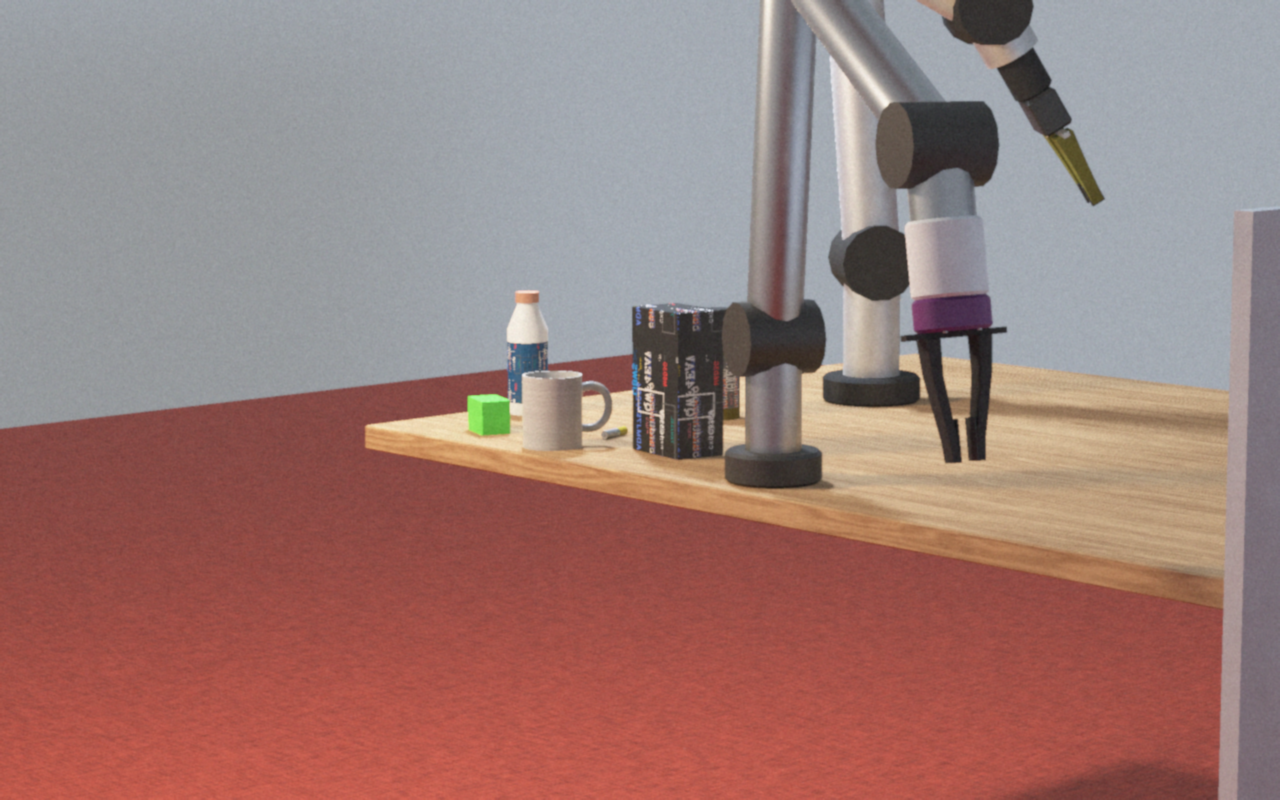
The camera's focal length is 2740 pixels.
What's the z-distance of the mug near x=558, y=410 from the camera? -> roughly 3.19 m
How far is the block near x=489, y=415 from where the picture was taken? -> roughly 3.31 m
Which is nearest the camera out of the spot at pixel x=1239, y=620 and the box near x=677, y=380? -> the spot at pixel x=1239, y=620
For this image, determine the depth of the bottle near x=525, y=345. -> roughly 3.46 m
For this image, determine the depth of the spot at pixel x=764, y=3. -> roughly 2.86 m
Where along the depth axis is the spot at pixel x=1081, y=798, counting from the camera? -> roughly 4.19 m
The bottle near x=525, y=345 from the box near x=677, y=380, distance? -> roughly 0.40 m
